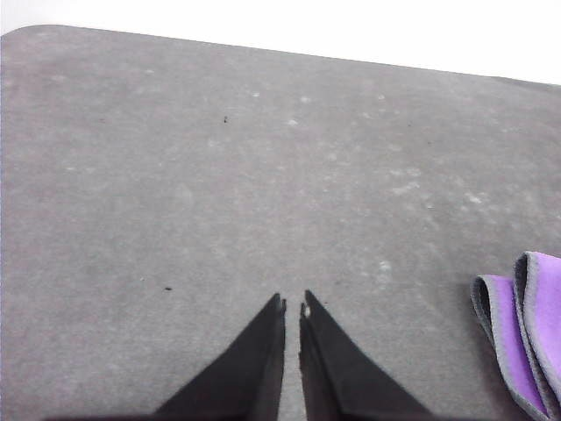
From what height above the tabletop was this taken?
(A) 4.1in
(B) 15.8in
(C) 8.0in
C
